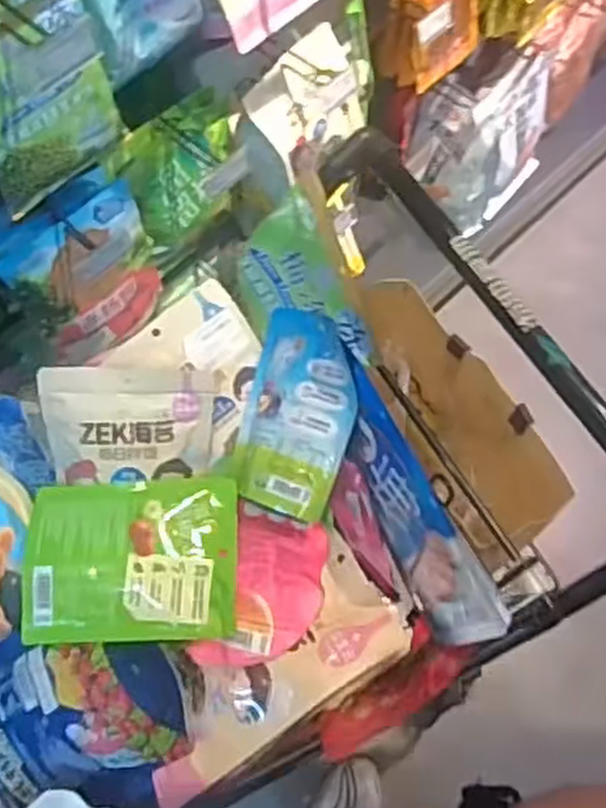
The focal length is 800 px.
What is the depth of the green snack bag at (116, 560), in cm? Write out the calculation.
Edge pixels: (21, 560), (236, 560)
True size ≈ 18.1 cm
Size in the image = 236 − 21 = 215 px
Distance = focal length × true size / size in the image = 800 × 18.1 / 215 = 67.3 cm
